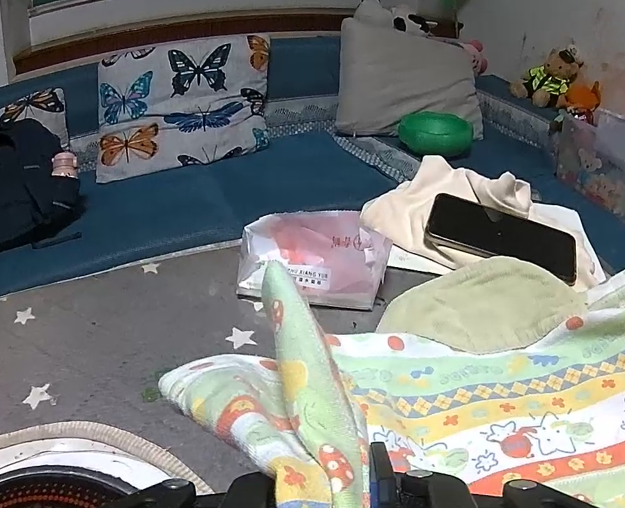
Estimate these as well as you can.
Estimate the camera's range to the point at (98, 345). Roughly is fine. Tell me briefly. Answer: About 36 cm.
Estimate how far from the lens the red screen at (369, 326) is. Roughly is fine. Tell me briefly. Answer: I'd need a view that shows the red screen, and this one doesn't.
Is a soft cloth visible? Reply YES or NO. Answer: YES.
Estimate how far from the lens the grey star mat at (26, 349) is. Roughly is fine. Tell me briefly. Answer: About 35 cm from the camera.
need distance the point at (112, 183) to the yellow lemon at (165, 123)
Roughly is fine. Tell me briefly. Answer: I can't answer that: there isn't a yellow lemon in the photo.
